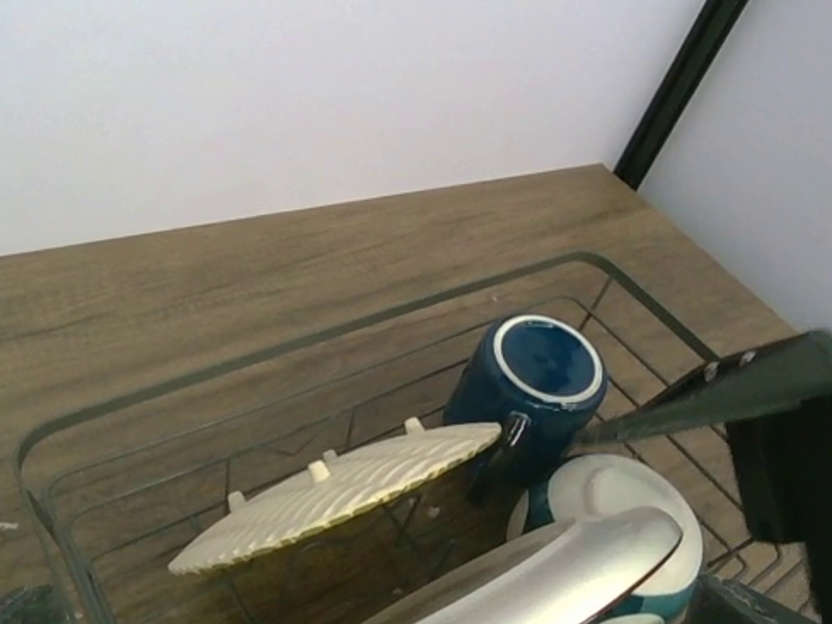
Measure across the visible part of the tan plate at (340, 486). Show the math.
Physical span ≈ 15.4 cm
Opposite edges: (175, 557), (483, 423)
Apparent span = √((483 − 175)² + (557 − 423)²) = 336 px
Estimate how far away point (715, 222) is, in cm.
78.9
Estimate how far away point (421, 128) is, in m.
0.64
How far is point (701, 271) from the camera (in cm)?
71.7
